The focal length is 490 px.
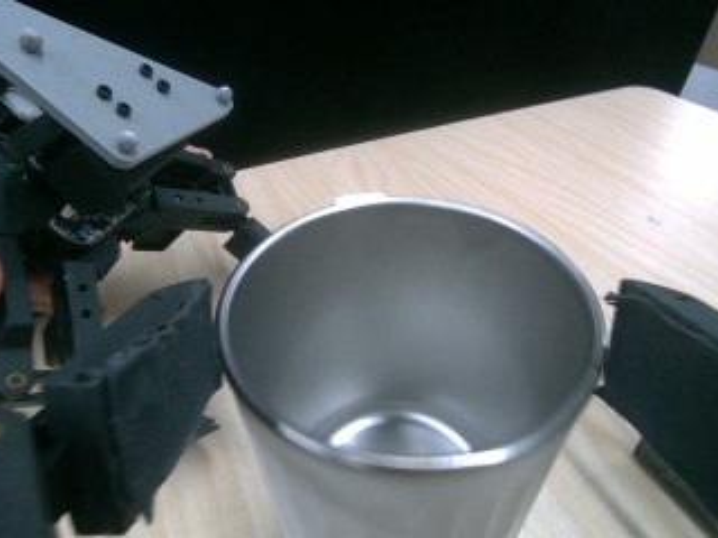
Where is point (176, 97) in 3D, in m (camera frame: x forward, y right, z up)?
(0.165, -0.061, 0.058)

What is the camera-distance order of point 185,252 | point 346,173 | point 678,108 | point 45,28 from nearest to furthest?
point 45,28 < point 185,252 < point 346,173 < point 678,108

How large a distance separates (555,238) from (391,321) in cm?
19.2

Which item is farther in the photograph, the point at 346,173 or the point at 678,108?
the point at 678,108

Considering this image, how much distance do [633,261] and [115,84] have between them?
0.272 meters

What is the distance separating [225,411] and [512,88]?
99.3 cm

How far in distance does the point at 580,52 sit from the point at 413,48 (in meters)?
0.455

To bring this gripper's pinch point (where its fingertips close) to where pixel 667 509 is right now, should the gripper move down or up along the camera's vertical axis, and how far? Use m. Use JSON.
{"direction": "down", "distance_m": 0.080}

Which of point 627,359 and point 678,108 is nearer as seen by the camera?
point 627,359

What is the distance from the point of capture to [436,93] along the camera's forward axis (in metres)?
0.916

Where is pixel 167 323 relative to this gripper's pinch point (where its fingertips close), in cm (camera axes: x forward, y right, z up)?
(-3.9, -4.0, -0.2)

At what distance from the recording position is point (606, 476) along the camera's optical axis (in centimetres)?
18.2

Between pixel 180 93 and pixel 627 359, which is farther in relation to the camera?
pixel 180 93

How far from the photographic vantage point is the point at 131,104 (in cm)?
15.1

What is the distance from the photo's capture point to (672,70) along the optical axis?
1.227m

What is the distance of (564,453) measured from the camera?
0.189 meters

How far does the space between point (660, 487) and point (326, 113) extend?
76.2cm

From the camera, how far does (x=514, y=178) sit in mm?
356

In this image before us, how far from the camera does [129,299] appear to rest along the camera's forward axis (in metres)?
0.261

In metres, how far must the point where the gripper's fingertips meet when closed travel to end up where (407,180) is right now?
0.255

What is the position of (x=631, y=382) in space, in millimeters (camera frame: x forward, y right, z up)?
(86, 49, -20)

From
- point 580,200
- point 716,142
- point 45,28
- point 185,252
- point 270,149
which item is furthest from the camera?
point 270,149

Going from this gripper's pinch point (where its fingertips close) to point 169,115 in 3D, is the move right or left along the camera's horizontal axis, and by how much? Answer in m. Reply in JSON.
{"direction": "left", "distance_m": 0.072}

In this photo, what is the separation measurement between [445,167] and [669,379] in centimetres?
30.9

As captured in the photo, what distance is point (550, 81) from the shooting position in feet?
3.483

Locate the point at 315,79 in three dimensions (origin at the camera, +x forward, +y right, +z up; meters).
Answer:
(0.790, -0.070, 0.307)

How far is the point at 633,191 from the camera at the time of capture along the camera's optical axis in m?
0.339
